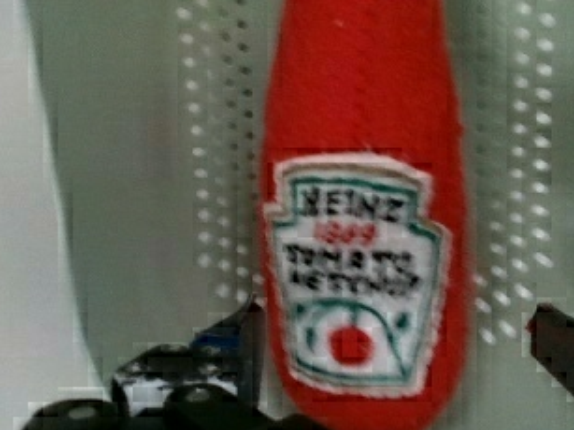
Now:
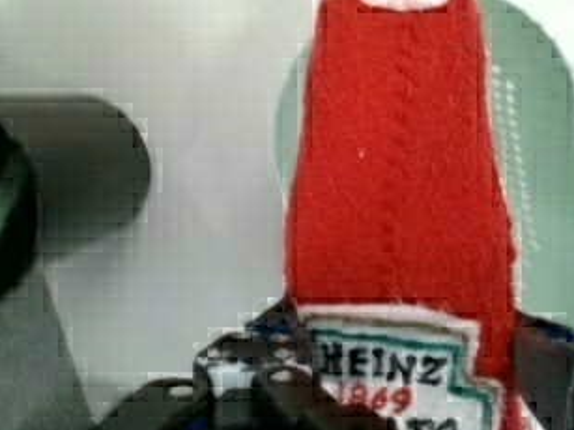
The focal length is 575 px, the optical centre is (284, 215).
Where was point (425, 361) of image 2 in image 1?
moved
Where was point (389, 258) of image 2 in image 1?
moved
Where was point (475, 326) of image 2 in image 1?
moved
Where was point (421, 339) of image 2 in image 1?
moved
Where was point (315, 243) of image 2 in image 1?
moved
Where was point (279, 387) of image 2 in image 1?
on the gripper
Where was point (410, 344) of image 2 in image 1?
moved
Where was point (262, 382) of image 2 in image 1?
on the gripper
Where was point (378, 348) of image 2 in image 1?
moved
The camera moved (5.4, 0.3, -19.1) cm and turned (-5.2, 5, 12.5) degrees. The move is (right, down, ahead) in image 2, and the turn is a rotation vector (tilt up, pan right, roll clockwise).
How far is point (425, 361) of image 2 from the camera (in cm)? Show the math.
Same point in image 1: it moved, so can't triangulate
Depth ≈ 13.8 cm
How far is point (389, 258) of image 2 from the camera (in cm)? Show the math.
Same point in image 1: it moved, so can't triangulate
Depth ≈ 14.3 cm
